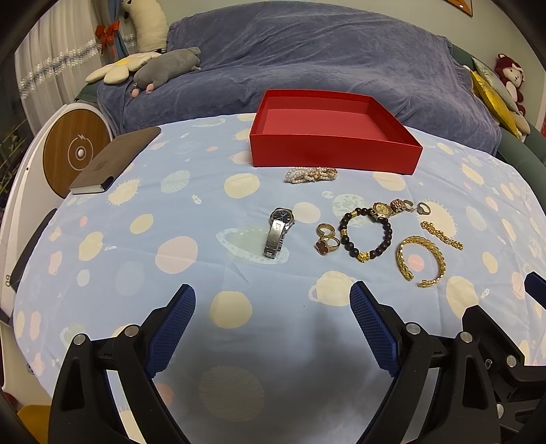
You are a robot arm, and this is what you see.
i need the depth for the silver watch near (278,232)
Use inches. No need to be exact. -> approx. 7 in
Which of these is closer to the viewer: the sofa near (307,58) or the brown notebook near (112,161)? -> the brown notebook
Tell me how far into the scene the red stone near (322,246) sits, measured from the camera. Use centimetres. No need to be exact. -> approx. 19 cm
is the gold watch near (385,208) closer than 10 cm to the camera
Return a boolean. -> false
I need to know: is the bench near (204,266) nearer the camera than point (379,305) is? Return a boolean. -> false
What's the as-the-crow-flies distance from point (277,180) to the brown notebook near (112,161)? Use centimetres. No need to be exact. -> approx. 34 cm
